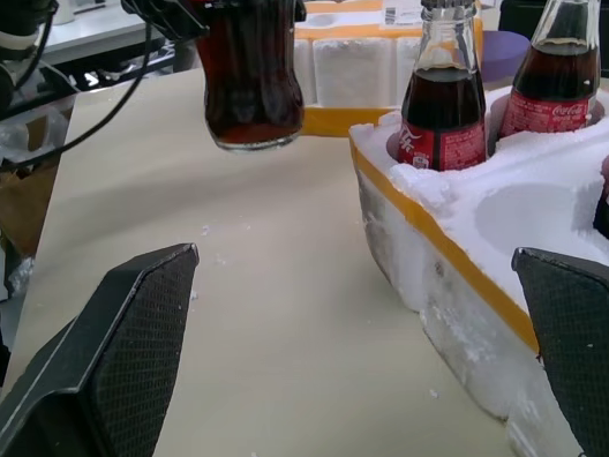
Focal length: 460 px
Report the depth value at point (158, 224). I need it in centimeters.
42.3 cm

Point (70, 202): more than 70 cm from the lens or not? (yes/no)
No

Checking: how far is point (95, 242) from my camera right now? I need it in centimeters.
41.1 cm

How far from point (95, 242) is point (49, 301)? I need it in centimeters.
7.1 cm

